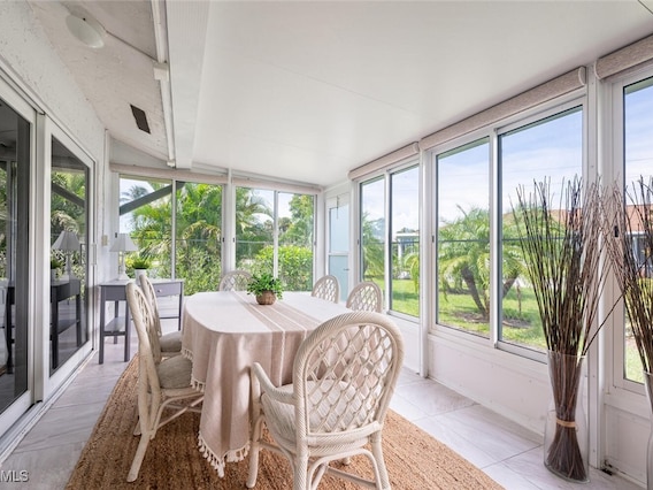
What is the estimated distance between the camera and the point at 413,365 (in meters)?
3.33

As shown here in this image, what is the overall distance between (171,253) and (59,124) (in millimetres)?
2238

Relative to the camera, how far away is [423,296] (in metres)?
3.21

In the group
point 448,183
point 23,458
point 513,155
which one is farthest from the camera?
point 448,183

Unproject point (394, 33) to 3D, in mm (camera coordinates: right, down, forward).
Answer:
(364, -1131, 1794)

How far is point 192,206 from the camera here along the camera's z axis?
4.70 m

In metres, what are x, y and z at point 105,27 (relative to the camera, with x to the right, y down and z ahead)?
(-1.41, -1.38, 2.07)

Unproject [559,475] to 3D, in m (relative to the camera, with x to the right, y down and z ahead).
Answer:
(1.22, 1.21, 1.79)

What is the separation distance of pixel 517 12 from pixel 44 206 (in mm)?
3085

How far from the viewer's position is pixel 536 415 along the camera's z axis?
2201mm

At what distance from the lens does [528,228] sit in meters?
2.05

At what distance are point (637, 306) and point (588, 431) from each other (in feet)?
2.67

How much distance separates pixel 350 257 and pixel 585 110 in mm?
3075

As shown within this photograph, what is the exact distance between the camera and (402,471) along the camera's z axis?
5.79 ft

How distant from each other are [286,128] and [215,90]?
2.63ft

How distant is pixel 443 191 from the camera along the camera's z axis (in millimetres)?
3168

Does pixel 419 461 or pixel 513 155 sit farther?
pixel 513 155

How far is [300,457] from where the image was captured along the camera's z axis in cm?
122

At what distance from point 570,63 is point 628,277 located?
1.27 m

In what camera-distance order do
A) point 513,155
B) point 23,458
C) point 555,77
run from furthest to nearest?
1. point 513,155
2. point 555,77
3. point 23,458

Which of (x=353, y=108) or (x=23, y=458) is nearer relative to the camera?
(x=23, y=458)

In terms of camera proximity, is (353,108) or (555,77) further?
(353,108)

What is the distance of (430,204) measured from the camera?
3.22 m
